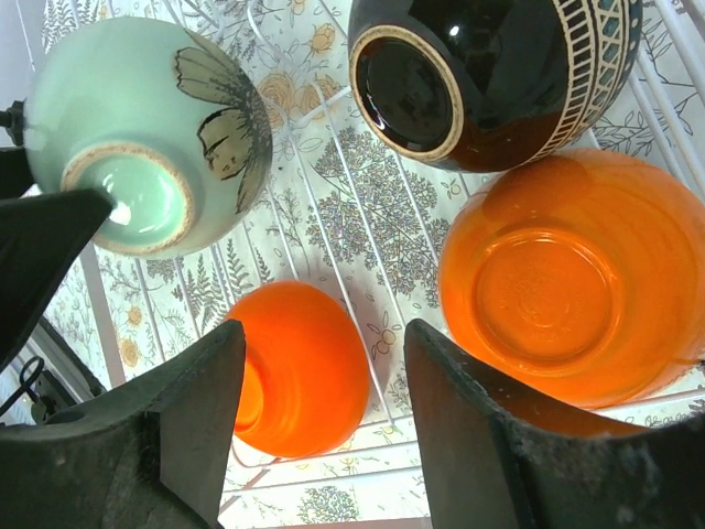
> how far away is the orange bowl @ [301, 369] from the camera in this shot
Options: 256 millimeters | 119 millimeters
256 millimeters
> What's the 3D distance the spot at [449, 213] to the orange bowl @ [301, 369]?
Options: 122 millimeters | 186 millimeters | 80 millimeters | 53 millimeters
122 millimeters
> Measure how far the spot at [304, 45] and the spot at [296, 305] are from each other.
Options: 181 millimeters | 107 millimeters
181 millimeters
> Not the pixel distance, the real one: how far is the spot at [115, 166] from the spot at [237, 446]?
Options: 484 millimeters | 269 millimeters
269 millimeters
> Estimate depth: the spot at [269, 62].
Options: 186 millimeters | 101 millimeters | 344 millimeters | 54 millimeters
344 millimeters
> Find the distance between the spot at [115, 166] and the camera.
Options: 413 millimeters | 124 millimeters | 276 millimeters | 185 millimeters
185 millimeters
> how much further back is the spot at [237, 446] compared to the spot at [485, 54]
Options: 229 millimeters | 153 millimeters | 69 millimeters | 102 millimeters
229 millimeters
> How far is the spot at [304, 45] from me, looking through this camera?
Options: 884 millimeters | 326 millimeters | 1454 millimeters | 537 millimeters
326 millimeters
